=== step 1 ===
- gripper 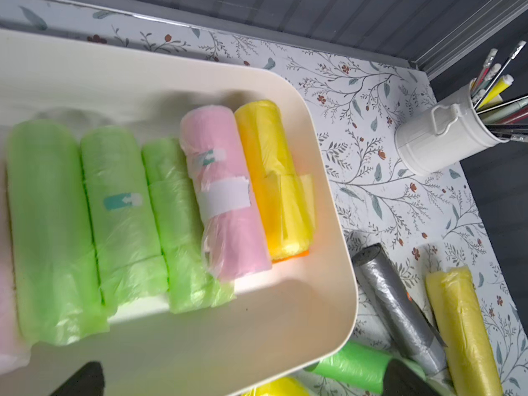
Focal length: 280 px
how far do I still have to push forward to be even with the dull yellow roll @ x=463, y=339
18.8 centimeters
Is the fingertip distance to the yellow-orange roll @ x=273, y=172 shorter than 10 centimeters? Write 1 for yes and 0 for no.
0
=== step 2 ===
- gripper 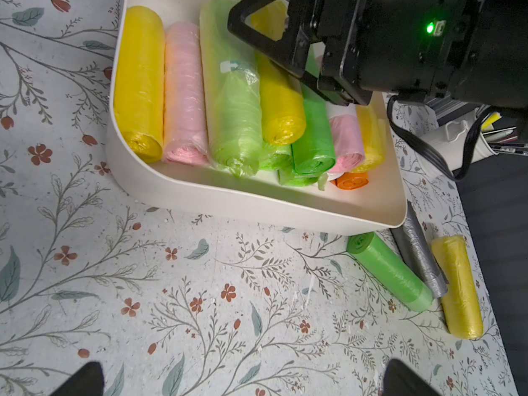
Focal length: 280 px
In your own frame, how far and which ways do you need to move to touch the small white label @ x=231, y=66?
0.7 centimeters to the left / 8.5 centimeters up / 20.7 centimeters forward
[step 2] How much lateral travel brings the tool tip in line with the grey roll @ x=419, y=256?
27.6 centimeters to the right
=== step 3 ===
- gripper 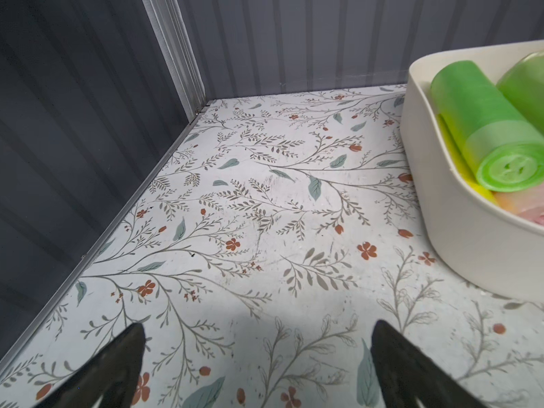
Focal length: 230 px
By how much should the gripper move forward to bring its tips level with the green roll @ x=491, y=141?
10.1 centimeters
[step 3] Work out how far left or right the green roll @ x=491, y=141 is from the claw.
16.7 centimeters to the right
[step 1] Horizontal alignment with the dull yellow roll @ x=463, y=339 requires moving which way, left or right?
right
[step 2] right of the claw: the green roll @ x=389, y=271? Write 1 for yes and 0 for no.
1
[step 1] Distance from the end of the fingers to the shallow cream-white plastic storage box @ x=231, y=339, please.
17.0 centimeters
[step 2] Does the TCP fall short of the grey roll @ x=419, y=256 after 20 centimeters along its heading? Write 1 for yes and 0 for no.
1
